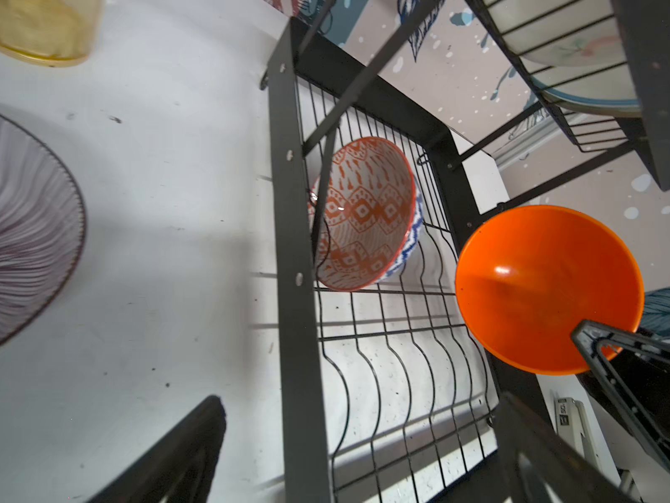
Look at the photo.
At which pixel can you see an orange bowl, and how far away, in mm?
545,287, 223 mm

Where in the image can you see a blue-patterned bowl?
366,213

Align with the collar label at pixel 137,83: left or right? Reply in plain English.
I can't spot any collar label.

